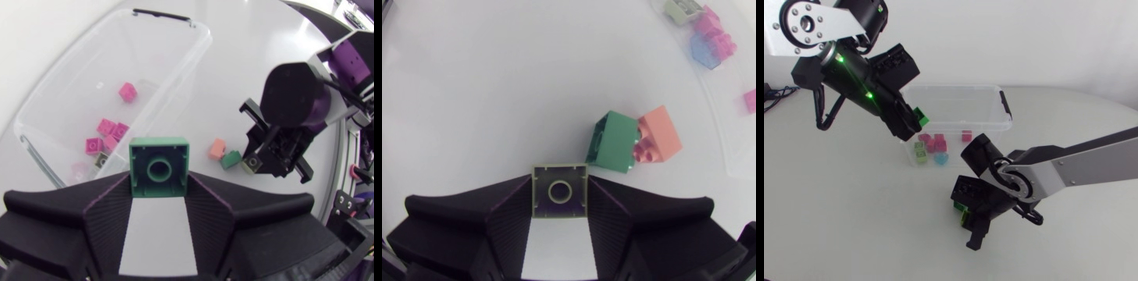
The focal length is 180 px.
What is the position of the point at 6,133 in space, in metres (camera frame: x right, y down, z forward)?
(-0.576, -0.010, 0.346)

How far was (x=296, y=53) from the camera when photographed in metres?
0.432

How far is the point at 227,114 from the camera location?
36.0 cm

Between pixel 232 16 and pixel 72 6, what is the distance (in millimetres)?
558

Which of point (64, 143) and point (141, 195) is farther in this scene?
point (64, 143)

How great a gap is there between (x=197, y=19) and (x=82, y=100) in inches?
17.43

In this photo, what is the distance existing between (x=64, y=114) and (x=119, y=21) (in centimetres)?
19.6

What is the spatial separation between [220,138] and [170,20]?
0.231 m

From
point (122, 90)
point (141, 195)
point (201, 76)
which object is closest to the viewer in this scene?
point (141, 195)

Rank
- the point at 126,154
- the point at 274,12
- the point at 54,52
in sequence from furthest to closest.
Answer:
the point at 274,12 > the point at 54,52 > the point at 126,154

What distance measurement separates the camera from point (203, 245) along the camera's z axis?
0.227 ft

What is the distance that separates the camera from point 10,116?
0.358m

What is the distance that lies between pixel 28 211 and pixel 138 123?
5.29 inches

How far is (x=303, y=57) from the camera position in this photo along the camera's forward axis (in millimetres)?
426

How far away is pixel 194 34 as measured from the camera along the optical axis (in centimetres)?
23.0

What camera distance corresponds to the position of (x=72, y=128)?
0.276 meters

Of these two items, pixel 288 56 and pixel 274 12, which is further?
pixel 274 12

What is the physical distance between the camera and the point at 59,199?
4.3 centimetres

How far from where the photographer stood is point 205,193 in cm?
7.0

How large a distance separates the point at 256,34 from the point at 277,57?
4.13 inches

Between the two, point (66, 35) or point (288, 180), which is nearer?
point (288, 180)

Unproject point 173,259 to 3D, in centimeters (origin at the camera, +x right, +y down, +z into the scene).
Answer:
(-1.5, 21.6, 26.8)

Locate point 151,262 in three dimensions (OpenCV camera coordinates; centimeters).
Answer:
(-5.4, 22.6, 26.5)
